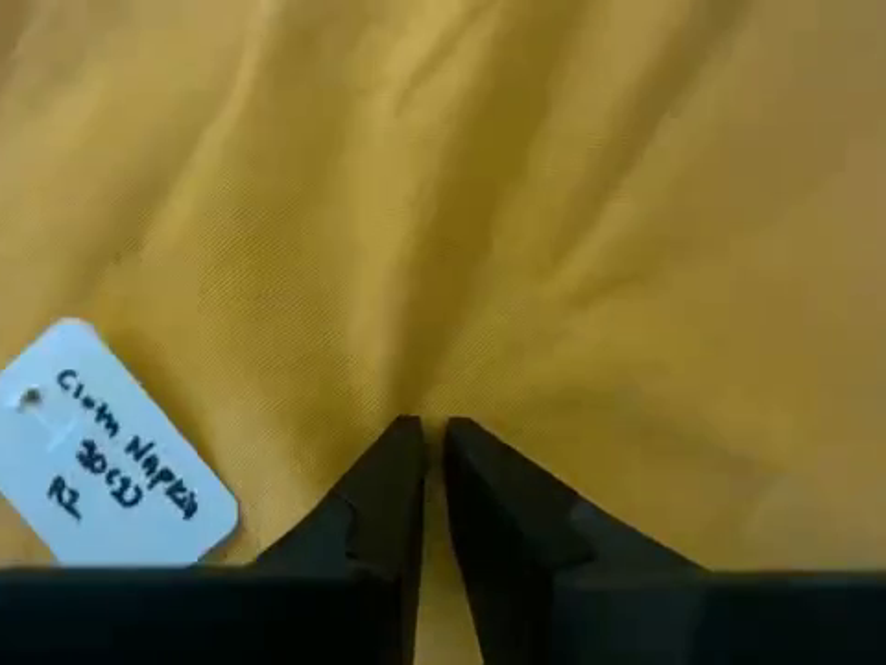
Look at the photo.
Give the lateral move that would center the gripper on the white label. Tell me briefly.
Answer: The lateral offset of the white label from the gripper fingertips is 7.0 centimeters left.
